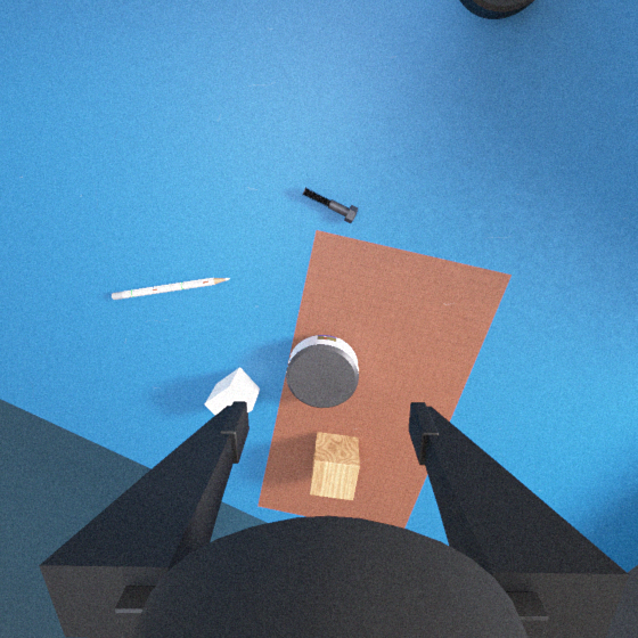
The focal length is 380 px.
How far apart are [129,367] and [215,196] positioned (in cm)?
25.0

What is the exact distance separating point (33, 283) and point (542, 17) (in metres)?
0.59

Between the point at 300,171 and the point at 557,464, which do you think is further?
the point at 557,464

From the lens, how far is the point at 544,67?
13.67 inches

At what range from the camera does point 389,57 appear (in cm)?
35.1

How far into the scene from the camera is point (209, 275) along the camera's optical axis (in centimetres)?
43.8

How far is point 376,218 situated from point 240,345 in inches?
8.69

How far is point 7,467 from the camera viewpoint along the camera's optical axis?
180.4 centimetres

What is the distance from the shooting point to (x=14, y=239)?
0.43m

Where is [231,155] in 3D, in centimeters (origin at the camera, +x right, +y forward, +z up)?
(-8.9, 38.9, 16.8)

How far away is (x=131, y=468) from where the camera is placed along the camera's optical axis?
1.76 m

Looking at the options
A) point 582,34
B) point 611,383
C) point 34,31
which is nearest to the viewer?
point 582,34

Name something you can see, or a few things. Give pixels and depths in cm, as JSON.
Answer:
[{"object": "block", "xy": [232, 391], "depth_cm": 43.9}, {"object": "bolt", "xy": [333, 205], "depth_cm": 39.0}, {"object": "pencil", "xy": [168, 287], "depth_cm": 43.8}, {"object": "can", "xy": [322, 371], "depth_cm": 43.6}]

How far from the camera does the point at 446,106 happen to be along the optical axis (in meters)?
0.36

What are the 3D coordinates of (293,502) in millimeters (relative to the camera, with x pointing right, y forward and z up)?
(-38, 559, -271)

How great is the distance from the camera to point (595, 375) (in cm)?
45.7

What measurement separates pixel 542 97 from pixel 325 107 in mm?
204

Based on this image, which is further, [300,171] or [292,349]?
[292,349]
